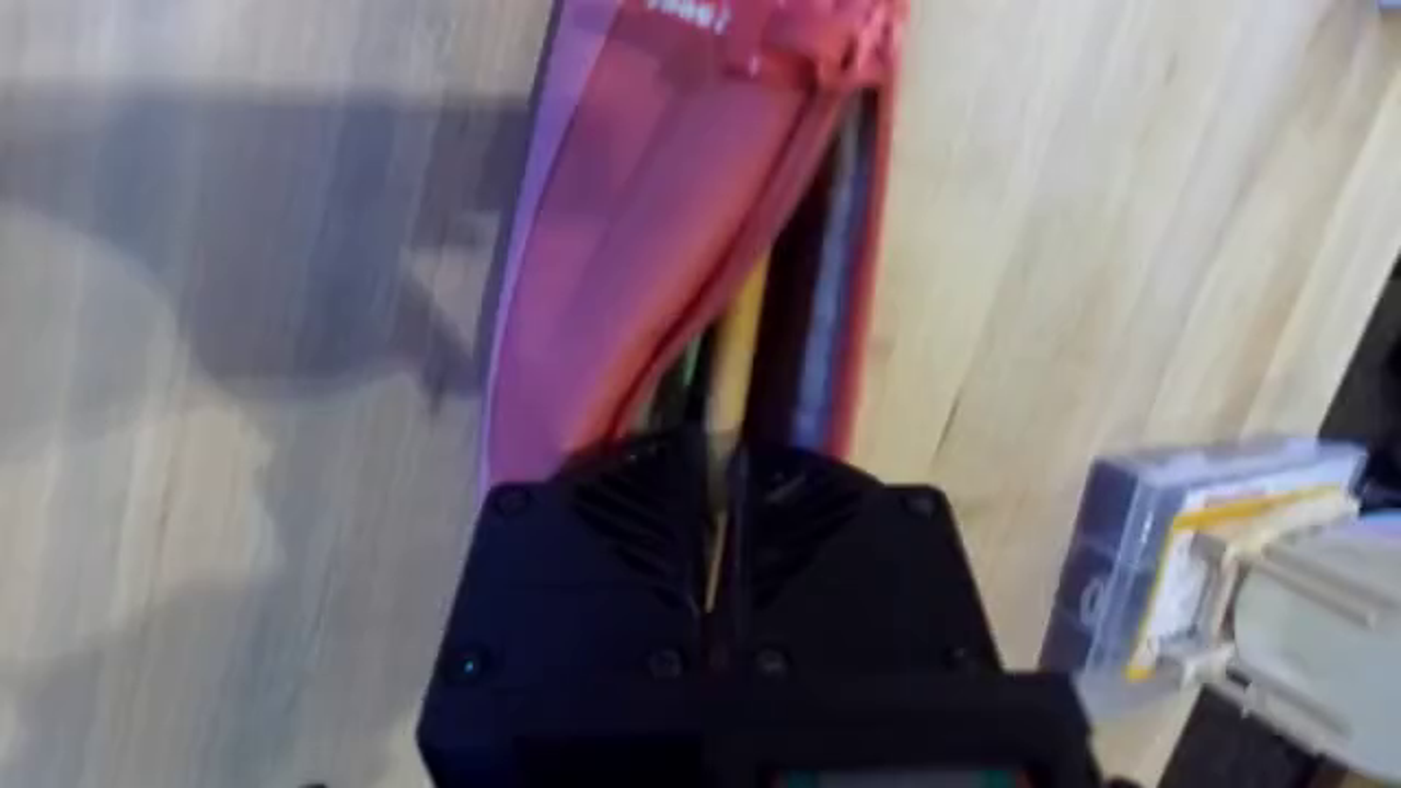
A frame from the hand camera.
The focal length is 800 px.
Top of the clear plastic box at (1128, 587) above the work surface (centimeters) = 3.7
